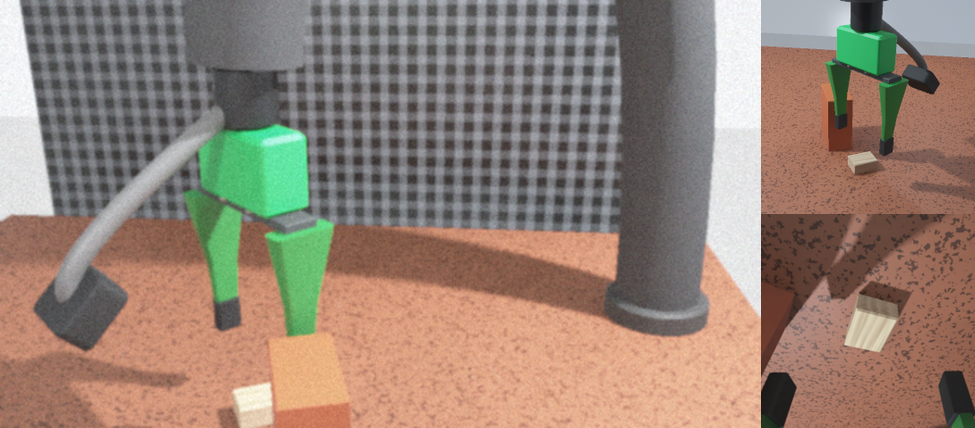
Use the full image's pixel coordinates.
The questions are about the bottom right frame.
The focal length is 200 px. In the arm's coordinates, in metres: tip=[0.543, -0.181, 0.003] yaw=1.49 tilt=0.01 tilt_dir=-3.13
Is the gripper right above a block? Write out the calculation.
Block: at (871, 323)
Spot straight below the gripper: (869, 336)
Gap right in the picture ~ 0.002 m
Gap up in the picture ~ 0.013 m
Picture right, in the arm's axes = (cos(yaw), sin(yaw)) = (cos(1.49), sin(1.49)) = (0.081, 0.997)
Picture up, in the arm's axes = (-sin(yaw), cos(yaw)) = (-0.997, 0.081)
Move = gap right * picture right + gap up * picture up = 0.002 * (0.081, 0.997) + 0.013 * (-0.997, 0.081) = (-0.013, 0.003) m
New position = tip + move = (0.543, -0.181) + (-0.013, 0.003) = (0.530, -0.178) m
Distance to move = sqrt((-0.013)**2 + 0.003**2) = 0.013 m
Lined up (within 0.02 m)? 0.013 < 0.02, so yes
